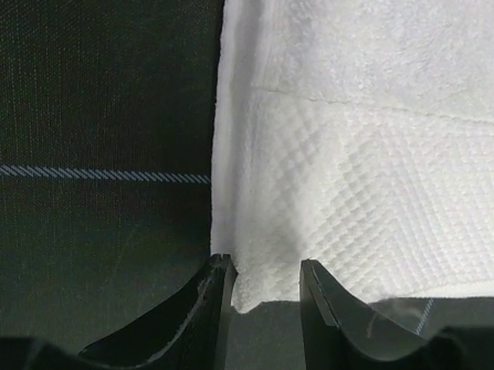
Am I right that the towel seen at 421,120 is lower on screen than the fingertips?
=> No.
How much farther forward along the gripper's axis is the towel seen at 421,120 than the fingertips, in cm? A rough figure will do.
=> Around 4 centimetres to go.
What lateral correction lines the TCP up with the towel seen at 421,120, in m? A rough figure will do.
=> 0.05 metres right, approximately.
